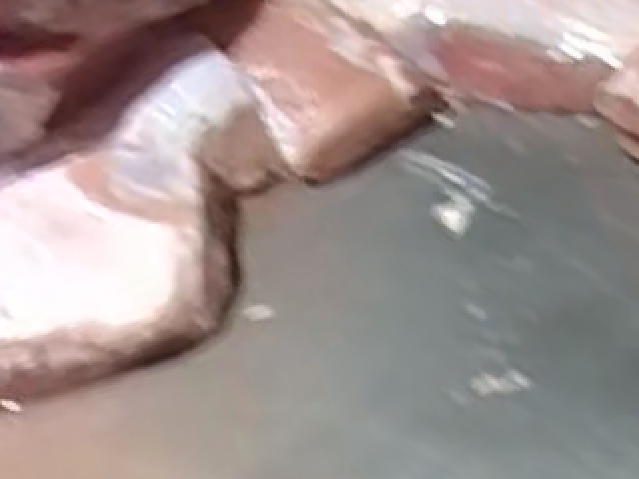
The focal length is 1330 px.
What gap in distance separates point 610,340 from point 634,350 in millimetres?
15

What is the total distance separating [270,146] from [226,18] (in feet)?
0.316

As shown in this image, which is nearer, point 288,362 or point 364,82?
point 288,362

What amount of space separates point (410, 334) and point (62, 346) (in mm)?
195

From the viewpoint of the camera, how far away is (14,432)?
2.566 feet

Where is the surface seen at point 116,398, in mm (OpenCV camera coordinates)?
(-114, 90, 784)

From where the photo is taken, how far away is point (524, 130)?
2.912 feet

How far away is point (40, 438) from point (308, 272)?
0.593 ft

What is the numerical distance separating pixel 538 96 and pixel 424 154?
0.289ft

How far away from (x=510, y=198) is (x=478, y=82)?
96mm

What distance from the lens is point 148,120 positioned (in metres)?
0.845

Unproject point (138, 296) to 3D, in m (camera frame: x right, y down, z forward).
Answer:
(-0.099, 0.031, 0.757)

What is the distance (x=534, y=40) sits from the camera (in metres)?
0.879

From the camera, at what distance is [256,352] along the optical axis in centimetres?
78.7

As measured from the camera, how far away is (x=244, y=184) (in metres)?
0.868

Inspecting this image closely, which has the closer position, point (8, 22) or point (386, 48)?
point (8, 22)

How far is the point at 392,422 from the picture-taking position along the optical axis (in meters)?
0.740

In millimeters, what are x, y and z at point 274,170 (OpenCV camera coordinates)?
(-29, -45, 874)

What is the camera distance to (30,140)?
0.811 meters

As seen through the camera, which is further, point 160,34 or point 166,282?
point 160,34

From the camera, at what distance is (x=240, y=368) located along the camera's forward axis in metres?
0.781
